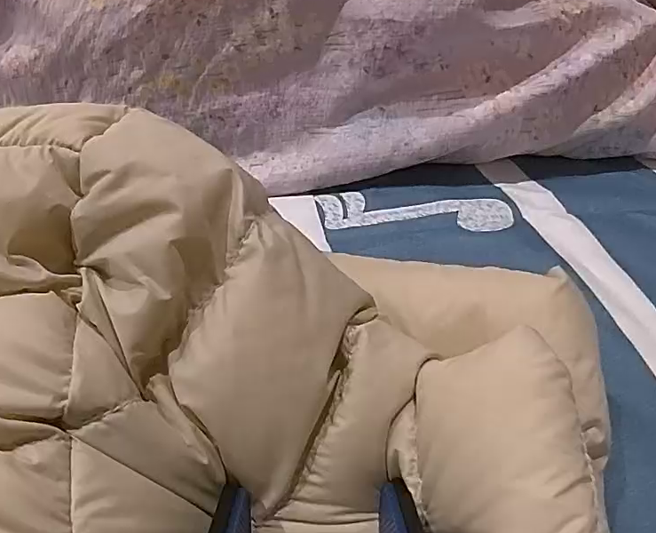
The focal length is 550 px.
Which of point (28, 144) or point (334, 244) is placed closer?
point (28, 144)

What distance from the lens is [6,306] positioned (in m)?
0.103

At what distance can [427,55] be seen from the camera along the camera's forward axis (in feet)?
0.902

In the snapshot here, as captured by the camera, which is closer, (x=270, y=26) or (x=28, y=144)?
(x=28, y=144)

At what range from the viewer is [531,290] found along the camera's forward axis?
0.127m

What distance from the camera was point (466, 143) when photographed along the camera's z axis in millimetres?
293

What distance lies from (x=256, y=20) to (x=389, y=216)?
0.126m

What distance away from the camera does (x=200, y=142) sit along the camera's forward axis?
124mm

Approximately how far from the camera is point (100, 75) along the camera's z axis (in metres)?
0.275

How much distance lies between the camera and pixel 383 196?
0.296 meters

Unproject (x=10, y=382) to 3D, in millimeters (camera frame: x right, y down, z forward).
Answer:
(-64, 21, 95)

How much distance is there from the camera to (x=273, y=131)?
29.9 cm

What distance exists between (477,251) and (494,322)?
0.441ft

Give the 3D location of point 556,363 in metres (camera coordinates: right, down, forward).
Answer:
(0.047, 0.019, 0.104)

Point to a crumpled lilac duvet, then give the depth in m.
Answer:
(317, 9), 0.269 m

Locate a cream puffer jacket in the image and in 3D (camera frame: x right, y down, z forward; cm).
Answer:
(7,339), at (-6.6, 1.3, 9.9)

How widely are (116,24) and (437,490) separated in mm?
275

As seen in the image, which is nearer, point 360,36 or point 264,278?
point 264,278

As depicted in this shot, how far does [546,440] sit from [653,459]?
0.092 meters
